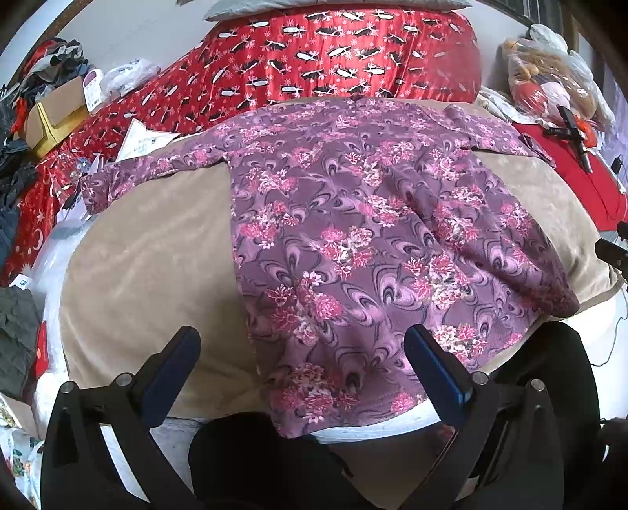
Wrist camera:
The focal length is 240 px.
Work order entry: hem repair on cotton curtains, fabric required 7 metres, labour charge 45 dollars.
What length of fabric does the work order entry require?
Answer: 7 metres
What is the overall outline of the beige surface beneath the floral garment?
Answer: Rounded, roughly oval
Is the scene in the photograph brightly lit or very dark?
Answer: Brightly lit
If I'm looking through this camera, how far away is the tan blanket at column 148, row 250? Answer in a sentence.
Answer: The tan blanket at column 148, row 250 is at a depth of 26.6 cm.
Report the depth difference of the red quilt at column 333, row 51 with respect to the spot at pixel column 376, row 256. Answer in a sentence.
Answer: The depth of the red quilt at column 333, row 51 exceeds that of the spot at pixel column 376, row 256 by 21.0 cm.
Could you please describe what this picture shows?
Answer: A purple floral garment lies spread over a beige surface, with red patterned fabric and assorted items behind it and black grippers in the foreground.
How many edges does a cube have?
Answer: A cube has twelve edges.
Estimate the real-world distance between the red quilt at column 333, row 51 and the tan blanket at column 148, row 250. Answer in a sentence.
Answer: The direct distance between the red quilt at column 333, row 51 and the tan blanket at column 148, row 250 works out to 58.6 cm.
